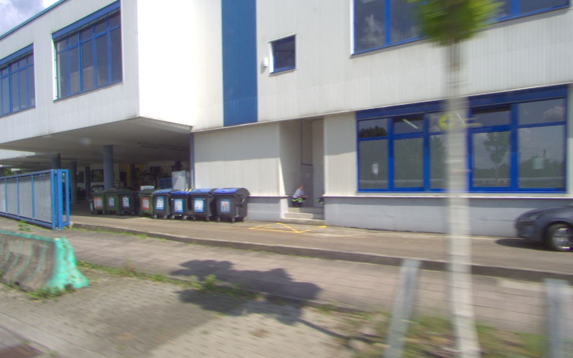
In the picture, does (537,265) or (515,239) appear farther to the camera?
(515,239)

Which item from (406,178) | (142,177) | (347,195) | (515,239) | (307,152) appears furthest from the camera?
(142,177)

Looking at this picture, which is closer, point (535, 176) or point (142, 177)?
point (535, 176)

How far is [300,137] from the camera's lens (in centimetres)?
1581

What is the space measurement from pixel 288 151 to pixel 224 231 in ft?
15.9

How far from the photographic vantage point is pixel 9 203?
17.4m

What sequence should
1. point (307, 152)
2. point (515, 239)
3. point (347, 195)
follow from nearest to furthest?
point (515, 239), point (347, 195), point (307, 152)

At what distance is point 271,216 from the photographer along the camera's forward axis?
14.6 meters

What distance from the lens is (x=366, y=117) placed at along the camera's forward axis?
1224cm

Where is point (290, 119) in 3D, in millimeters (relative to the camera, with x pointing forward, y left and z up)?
(13707, -152, 2292)

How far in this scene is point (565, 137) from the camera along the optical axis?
9.27 metres

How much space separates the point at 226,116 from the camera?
51.0ft

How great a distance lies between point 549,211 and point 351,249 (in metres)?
4.82

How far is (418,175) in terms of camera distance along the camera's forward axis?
1138 cm

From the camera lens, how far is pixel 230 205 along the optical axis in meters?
14.4

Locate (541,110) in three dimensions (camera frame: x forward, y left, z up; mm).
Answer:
(13696, -10446, 2706)

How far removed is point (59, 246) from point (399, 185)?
9925 mm

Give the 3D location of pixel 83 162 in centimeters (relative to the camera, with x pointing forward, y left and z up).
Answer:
(4199, 2471, 189)

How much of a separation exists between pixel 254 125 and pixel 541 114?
12.6 metres

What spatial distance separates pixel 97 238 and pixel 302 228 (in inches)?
259

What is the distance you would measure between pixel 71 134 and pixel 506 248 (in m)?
21.4

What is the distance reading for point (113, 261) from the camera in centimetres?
679

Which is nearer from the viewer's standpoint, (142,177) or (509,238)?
(509,238)
